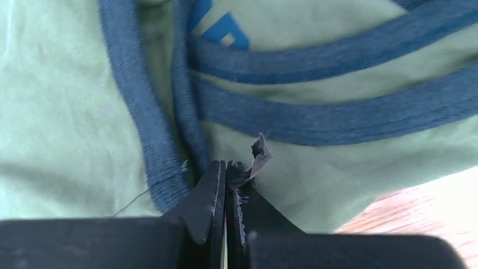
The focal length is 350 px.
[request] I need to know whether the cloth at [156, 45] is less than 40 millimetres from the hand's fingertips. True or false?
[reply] false
